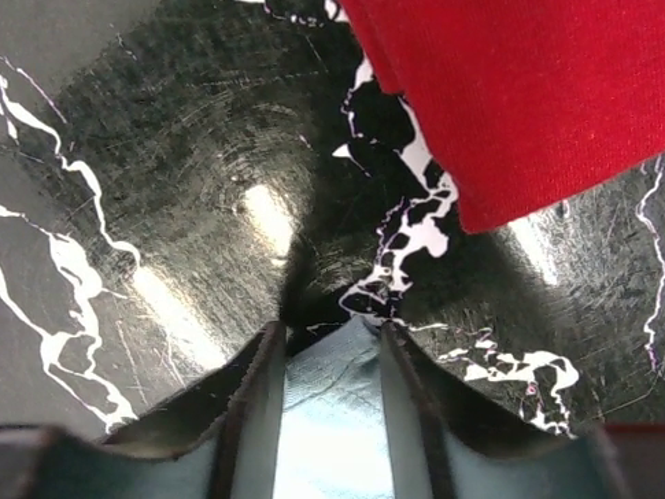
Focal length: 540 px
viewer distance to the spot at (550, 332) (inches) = 5.7
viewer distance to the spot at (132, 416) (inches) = 7.1
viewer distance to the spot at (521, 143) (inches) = 3.9
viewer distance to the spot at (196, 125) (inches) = 5.1
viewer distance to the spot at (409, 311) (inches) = 5.8
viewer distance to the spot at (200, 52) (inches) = 4.8
